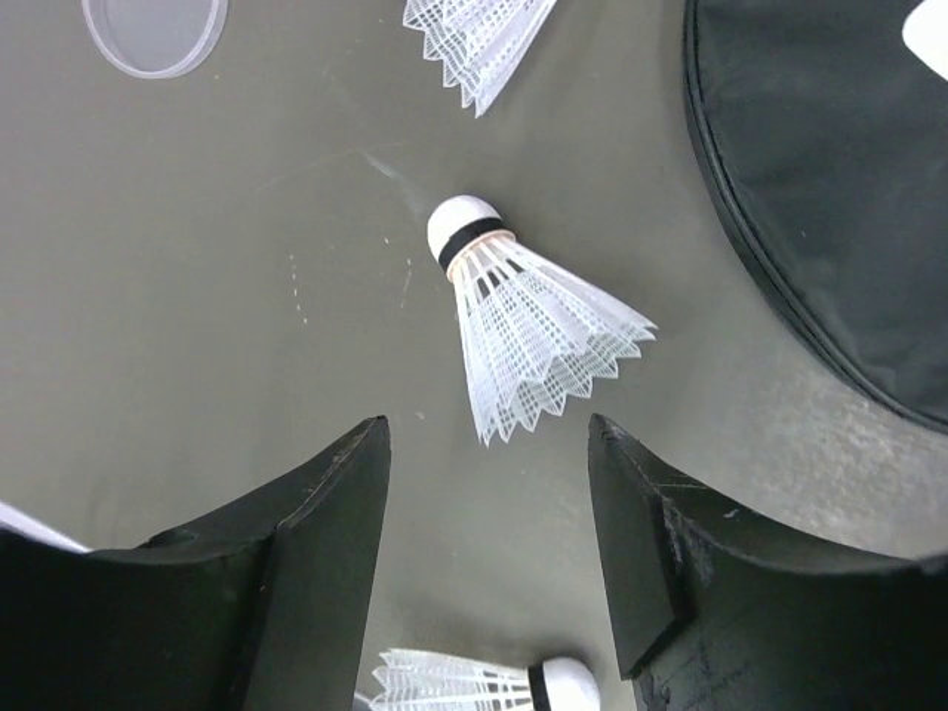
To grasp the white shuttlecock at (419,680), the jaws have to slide left.
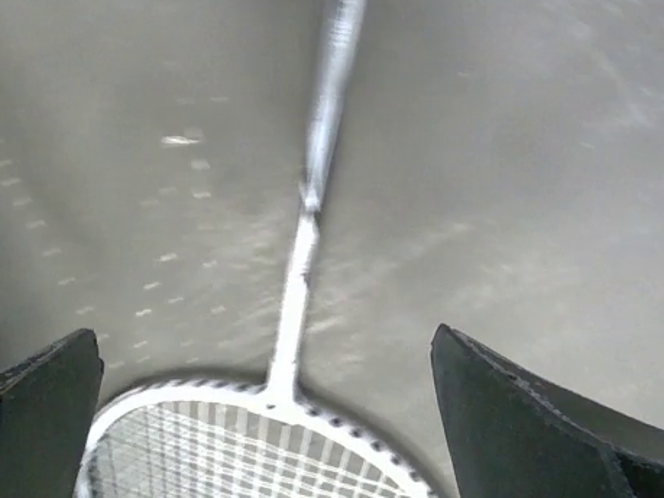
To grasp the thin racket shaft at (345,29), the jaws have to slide right.
